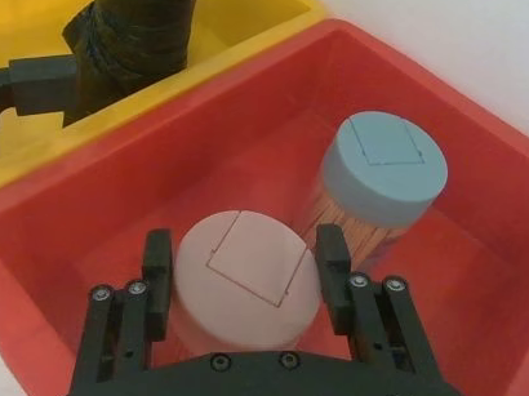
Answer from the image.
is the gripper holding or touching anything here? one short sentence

Its fingers are on either side of the container with the pale pink lid, apparently touching it.

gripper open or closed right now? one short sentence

The gripper is open, with a wide gap between its two fingers.

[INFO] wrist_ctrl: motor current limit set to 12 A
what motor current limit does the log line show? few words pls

12 A

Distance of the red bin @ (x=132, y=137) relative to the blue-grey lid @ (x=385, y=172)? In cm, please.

Roughly 10.3 centimetres.

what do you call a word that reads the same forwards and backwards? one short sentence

It's called a palindrome.

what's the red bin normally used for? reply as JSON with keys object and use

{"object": "red bin", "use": "storing or sorting items"}

